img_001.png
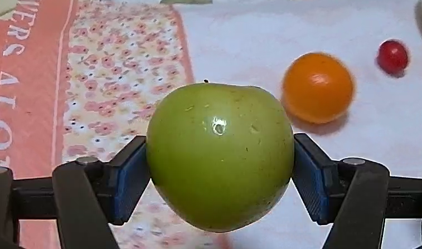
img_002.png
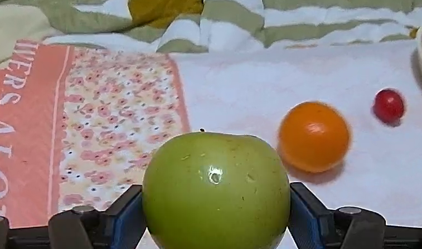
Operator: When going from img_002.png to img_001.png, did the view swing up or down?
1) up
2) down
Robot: 2
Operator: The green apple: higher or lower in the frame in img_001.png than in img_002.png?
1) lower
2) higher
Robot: 2
